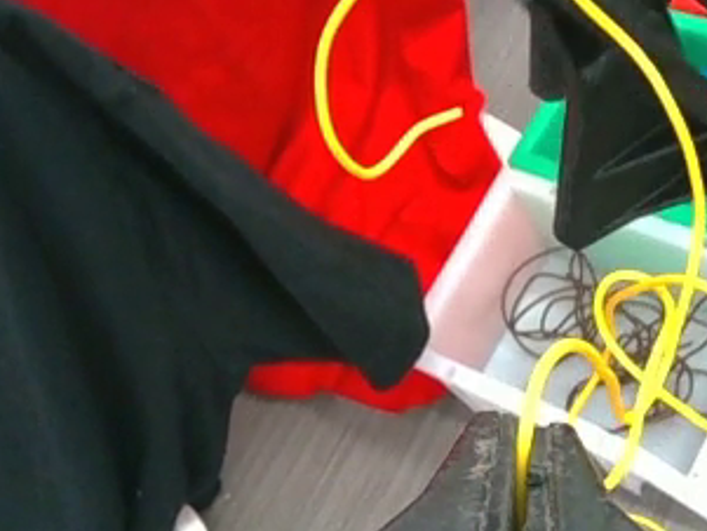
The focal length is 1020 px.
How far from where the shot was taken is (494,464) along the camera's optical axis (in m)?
0.119

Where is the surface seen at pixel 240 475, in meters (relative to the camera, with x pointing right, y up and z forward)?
(-0.066, -0.128, 0.631)

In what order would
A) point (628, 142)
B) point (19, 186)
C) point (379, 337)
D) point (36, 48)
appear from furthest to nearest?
1. point (379, 337)
2. point (19, 186)
3. point (36, 48)
4. point (628, 142)

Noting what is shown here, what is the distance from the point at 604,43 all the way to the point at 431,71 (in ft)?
1.158

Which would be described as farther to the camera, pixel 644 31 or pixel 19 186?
pixel 19 186

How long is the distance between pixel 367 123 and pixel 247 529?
26.2 cm

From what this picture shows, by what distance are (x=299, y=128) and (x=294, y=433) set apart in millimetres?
196

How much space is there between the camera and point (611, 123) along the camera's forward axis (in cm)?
29.3

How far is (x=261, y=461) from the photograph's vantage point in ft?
2.064

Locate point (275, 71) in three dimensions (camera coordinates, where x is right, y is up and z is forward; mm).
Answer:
(-43, 115, 630)

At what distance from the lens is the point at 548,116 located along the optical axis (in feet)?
1.813

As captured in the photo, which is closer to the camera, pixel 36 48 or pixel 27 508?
pixel 36 48

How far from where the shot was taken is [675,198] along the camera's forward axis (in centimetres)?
31.7

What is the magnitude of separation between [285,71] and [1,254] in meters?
0.281

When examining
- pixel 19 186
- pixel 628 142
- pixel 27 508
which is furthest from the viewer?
pixel 27 508

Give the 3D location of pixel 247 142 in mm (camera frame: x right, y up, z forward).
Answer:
(-61, 75, 646)

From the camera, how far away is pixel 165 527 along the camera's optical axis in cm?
55.0

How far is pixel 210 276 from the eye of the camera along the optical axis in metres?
0.416

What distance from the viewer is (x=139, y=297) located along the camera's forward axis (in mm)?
423

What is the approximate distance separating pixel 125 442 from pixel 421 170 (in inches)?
10.37

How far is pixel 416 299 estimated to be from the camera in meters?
0.456

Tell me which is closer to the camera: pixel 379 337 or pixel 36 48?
pixel 36 48

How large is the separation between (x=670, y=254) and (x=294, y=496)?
265 millimetres
